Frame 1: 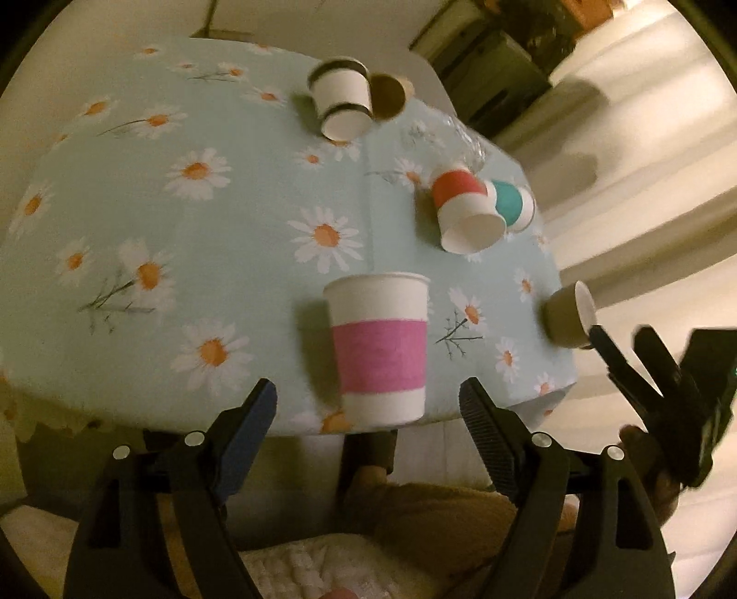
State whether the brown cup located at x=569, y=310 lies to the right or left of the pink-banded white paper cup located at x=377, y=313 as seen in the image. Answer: Right.
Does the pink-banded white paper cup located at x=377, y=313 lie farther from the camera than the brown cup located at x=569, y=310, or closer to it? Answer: Closer.
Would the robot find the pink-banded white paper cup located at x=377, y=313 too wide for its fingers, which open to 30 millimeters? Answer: Yes.
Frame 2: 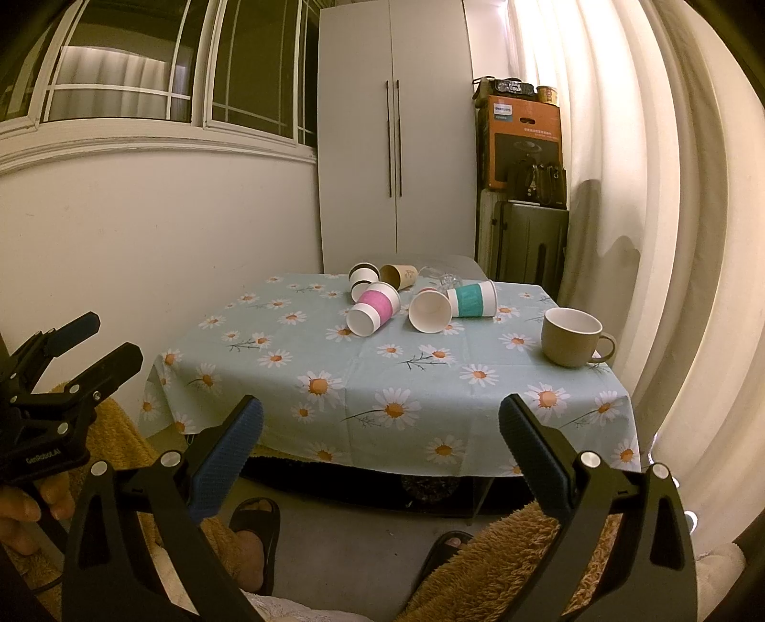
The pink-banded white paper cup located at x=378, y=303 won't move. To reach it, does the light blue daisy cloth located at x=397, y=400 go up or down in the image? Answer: Up.
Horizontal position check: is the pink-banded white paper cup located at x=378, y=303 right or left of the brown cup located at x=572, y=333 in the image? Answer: Left.
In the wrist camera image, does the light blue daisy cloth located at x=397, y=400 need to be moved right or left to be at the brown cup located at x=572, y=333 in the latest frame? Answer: Right.
